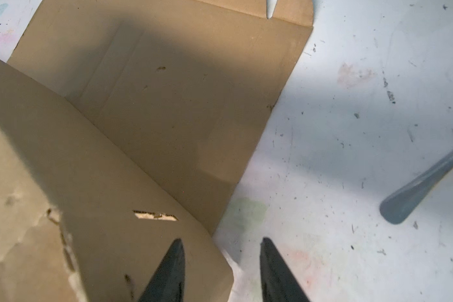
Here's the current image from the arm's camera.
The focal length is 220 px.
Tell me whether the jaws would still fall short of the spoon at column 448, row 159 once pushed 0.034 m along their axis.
yes
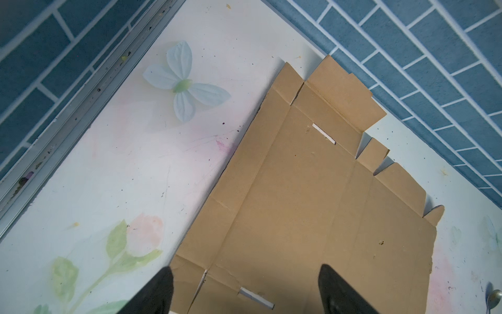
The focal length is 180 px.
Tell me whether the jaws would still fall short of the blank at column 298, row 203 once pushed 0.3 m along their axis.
no
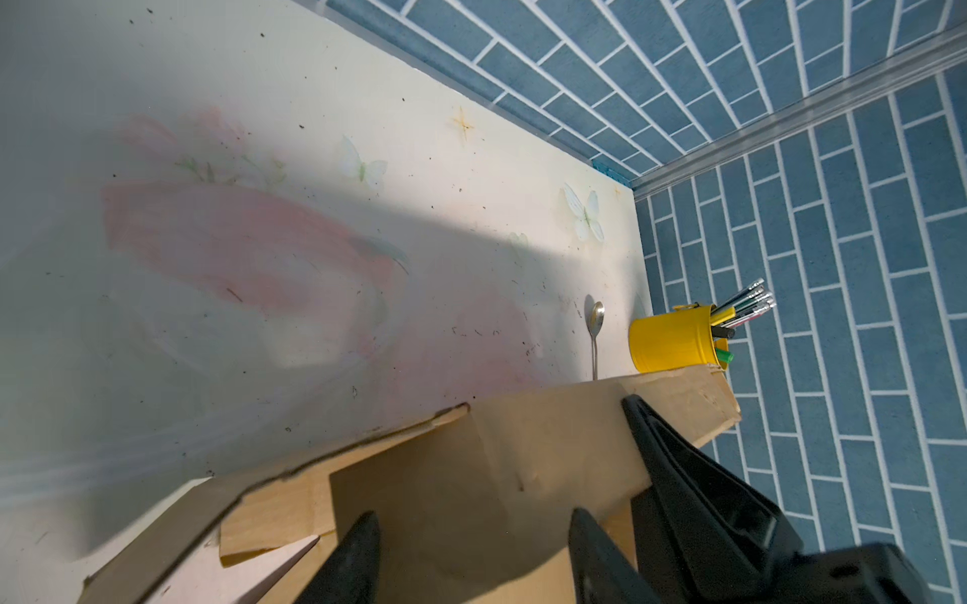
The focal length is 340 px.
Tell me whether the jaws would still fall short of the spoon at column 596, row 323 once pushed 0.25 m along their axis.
yes
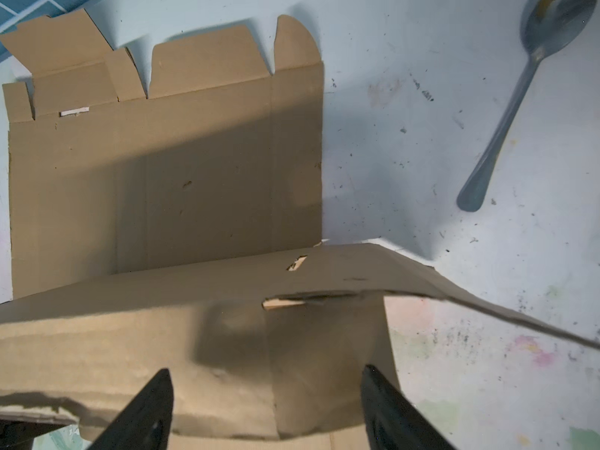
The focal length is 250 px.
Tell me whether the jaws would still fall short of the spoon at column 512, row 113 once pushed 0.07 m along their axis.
yes
